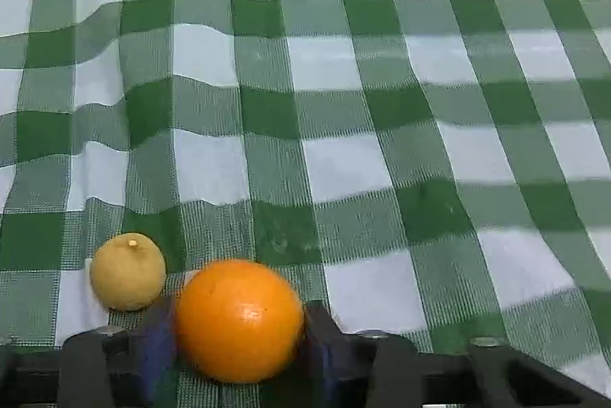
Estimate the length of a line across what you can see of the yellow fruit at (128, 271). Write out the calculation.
Actual span ≈ 2.6 cm
Endpoints: (91, 284), (163, 260)
Span in the image = sqrt((163 - 91)^2 + (284 - 260)^2) = 76 px
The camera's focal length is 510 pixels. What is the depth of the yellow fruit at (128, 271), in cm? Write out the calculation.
Distance = focal length * actual span / span in the image = 510 * 2.6 / 76 = 17.4 cm
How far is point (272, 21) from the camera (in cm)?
24.2
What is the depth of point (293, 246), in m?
0.184
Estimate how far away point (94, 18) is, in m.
0.248
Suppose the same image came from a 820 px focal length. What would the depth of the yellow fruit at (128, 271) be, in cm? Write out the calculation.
Distance = focal length * actual span / span in the image = 820 * 2.6 / 76 = 28.1 cm
